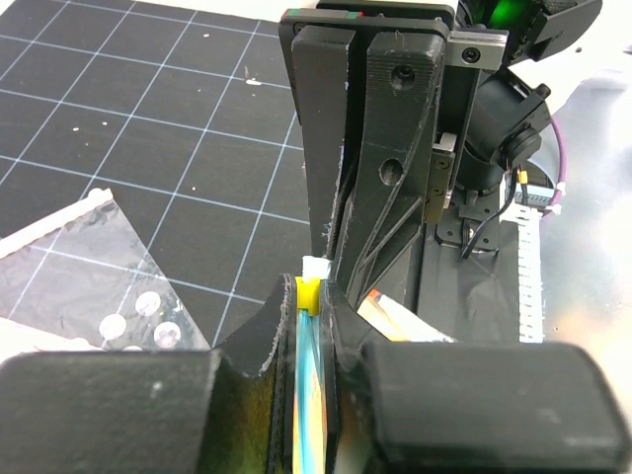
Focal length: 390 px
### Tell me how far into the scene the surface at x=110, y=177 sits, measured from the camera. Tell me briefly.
The distance from the camera to the surface at x=110, y=177 is 18.8 inches.

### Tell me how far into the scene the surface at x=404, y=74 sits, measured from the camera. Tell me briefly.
The distance from the camera to the surface at x=404, y=74 is 4.8 inches.

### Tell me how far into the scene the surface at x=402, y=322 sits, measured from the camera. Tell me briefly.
The distance from the camera to the surface at x=402, y=322 is 15.4 inches.

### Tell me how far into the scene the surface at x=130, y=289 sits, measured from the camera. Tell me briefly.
The distance from the camera to the surface at x=130, y=289 is 16.1 inches.

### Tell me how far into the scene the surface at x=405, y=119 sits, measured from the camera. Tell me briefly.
The distance from the camera to the surface at x=405, y=119 is 5.1 inches.

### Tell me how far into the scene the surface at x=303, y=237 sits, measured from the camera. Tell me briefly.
The distance from the camera to the surface at x=303, y=237 is 17.4 inches.

